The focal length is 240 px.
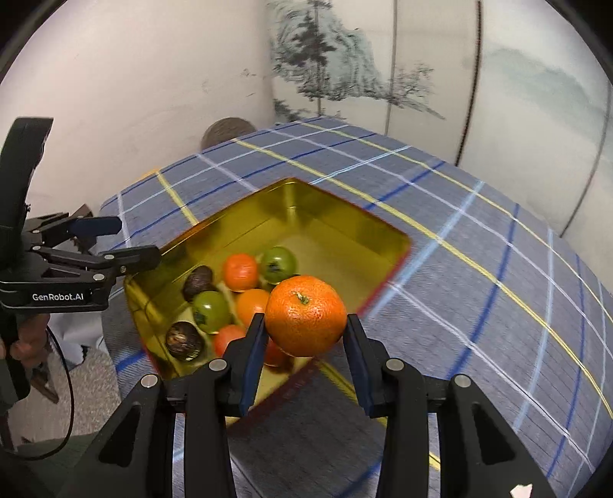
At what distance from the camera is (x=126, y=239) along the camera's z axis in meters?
0.294

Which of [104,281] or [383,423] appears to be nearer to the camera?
[104,281]

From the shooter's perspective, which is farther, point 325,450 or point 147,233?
point 147,233

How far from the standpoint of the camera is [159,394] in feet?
0.189

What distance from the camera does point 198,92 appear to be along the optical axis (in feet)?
3.854

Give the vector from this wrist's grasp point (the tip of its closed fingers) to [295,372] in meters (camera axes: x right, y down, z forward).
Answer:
(-0.007, 0.031, 0.000)

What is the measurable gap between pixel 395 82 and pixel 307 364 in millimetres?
1195

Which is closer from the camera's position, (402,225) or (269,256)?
(269,256)

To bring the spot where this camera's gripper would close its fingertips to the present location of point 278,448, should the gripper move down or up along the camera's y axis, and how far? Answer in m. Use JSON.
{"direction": "down", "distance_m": 0.101}

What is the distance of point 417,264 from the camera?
248mm

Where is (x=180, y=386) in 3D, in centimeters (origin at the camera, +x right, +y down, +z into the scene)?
(-4.5, 4.5, 6.7)

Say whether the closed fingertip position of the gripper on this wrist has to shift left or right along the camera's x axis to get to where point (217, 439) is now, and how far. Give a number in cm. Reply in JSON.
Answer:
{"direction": "left", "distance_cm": 2.3}

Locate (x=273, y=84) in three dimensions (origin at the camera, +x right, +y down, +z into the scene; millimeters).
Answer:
(-232, -1319, 1395)

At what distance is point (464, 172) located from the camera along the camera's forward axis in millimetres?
429

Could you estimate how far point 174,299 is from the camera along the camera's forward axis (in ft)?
0.724

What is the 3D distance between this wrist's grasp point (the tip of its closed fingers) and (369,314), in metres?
0.100

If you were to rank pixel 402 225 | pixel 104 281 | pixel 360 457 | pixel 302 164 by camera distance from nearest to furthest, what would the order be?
pixel 104 281 < pixel 360 457 < pixel 402 225 < pixel 302 164

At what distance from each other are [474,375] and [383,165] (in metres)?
0.393

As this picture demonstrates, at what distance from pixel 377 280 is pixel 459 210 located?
22.5 cm

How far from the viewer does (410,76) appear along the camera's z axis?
0.710 metres

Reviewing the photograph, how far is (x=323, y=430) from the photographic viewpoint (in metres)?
0.140

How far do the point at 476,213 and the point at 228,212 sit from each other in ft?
1.268

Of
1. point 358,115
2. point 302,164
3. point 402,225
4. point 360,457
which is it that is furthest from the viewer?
point 358,115

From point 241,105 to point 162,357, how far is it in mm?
1807

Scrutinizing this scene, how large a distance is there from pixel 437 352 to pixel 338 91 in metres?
1.388

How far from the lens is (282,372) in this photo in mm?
174

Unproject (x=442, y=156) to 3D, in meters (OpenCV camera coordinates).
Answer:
(0.540, -0.405, 0.743)
